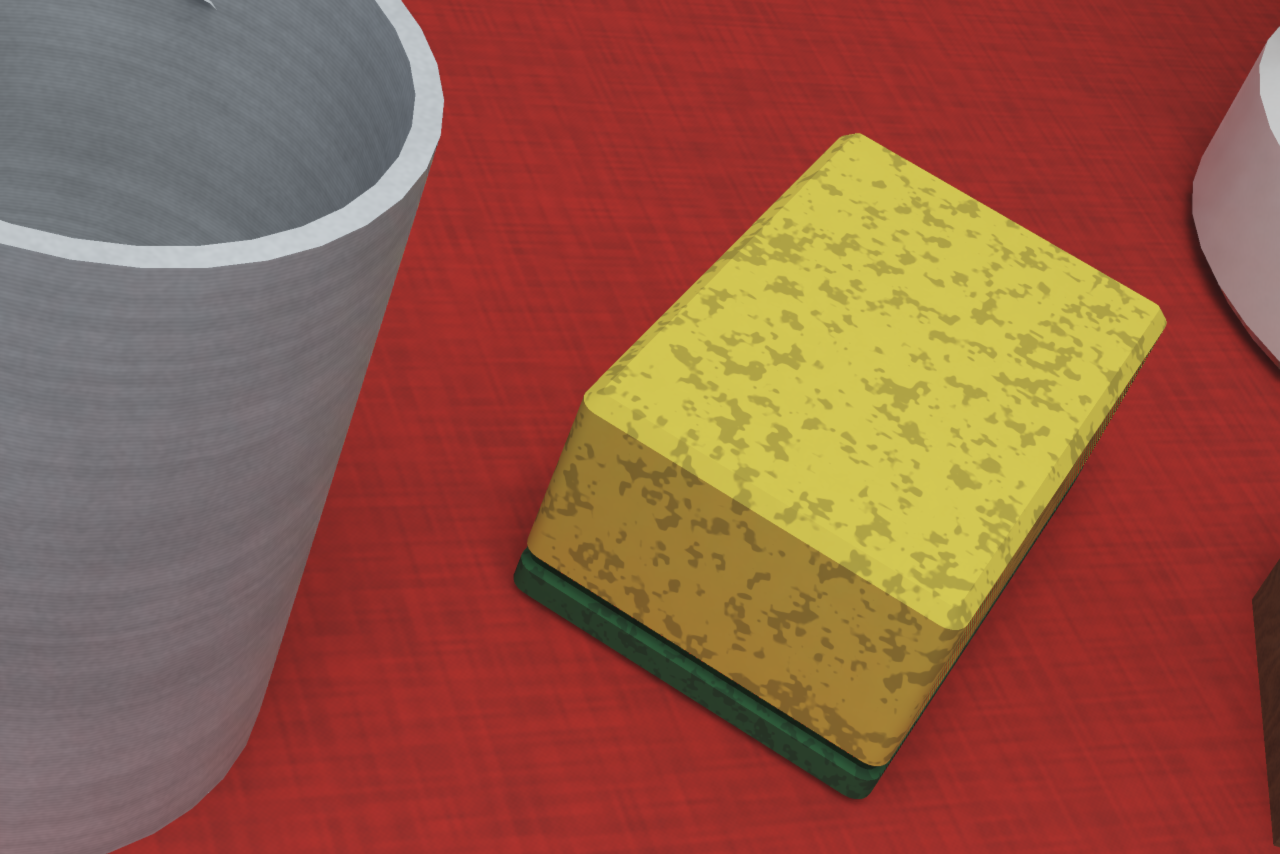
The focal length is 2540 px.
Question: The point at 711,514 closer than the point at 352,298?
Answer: nope

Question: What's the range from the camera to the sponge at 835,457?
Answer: Looks like 325 mm.

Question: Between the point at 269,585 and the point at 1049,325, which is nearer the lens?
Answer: Closer: the point at 269,585

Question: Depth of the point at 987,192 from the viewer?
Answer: Estimated at 450 mm.

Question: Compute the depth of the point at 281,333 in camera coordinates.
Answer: 244 mm or so.

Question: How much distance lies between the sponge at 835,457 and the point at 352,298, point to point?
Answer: About 93 mm apart.

